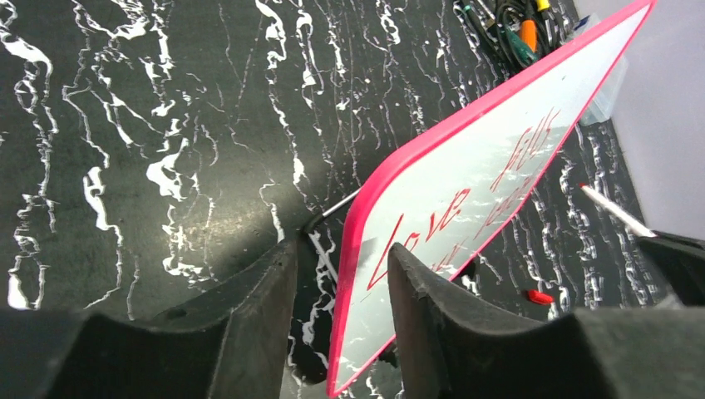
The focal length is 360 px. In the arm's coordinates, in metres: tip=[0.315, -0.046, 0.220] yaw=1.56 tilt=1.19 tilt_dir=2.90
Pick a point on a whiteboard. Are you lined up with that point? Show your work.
Whiteboard: pixel (441, 195)
Spot straight below the gripper: (340, 245)
Error right in the picture ≈ 0.062 m
Error up in the picture ≈ 0.031 m
Picture right, in the arm's axes = (cos(yaw), sin(yaw)) = (cos(1.56), sin(1.56)) = (0.011, 1.000)
Picture up, in the arm's axes = (-sin(yaw), cos(yaw)) = (-1.000, 0.011)
Move = error right × picture right + error up × picture up = 0.062 × (0.011, 1.000) + 0.031 × (-1.000, 0.011) = (-0.030, 0.062) m
Target = tip + move = (0.315, -0.046) + (-0.030, 0.062) = (0.285, 0.016) m
Length of the move = √((-0.030)² + 0.062²) = 0.069 m
Lined up (within 0.02 m)? 0.069 ≥ 0.02, so no
